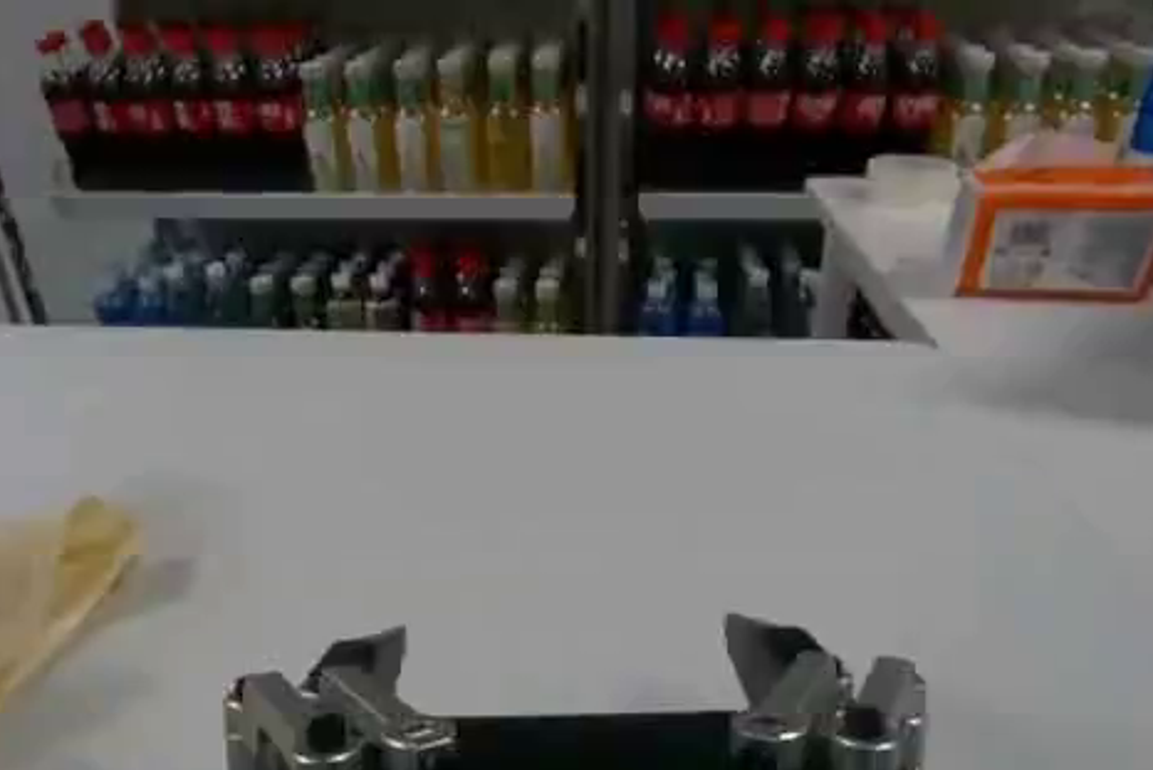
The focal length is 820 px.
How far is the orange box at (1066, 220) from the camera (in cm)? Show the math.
Real size ≈ 10.3 cm
Opposite edges: (1066, 167), (1066, 298)
Size in pixels = 298 - 167 = 131 px
Depth = focal length * real size / size in pixels = 820 * 10.3 / 131 = 64.5 cm
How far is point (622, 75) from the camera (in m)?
1.11
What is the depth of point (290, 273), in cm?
147.7
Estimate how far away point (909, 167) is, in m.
0.96
